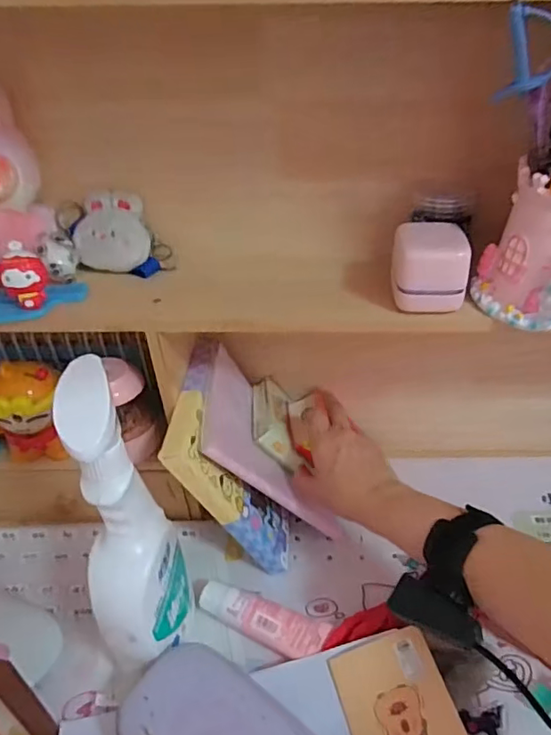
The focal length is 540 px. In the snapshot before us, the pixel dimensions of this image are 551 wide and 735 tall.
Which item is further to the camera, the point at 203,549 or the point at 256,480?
the point at 203,549

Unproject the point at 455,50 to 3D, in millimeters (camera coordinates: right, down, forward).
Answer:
(146, -250, 457)

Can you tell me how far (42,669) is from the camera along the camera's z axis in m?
0.481

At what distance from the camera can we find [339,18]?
0.484 meters

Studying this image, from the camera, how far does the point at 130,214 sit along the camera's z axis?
54.3 cm

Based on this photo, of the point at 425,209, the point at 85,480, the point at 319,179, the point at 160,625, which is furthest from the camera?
the point at 319,179

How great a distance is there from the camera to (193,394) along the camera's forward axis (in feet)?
1.754

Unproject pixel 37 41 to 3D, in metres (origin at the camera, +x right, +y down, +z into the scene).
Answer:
(-0.192, -0.263, 0.500)

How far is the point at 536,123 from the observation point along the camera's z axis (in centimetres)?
38.0

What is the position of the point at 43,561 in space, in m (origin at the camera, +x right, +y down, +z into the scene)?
(-0.250, 0.213, 0.590)

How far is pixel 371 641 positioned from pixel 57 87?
55.3 centimetres

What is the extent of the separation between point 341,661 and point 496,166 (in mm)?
442

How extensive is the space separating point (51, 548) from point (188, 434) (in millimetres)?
245

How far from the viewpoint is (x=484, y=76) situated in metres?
0.449

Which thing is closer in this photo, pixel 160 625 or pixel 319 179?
pixel 160 625

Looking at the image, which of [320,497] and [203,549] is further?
[203,549]

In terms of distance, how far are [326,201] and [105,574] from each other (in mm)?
394

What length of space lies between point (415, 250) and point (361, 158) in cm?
13.5

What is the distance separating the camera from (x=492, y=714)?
41.3cm

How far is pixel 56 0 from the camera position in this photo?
0.365 m

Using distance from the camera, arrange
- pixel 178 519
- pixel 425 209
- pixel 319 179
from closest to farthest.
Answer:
pixel 425 209 < pixel 319 179 < pixel 178 519

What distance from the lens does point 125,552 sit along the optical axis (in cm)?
41.0

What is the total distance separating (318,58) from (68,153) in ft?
0.787
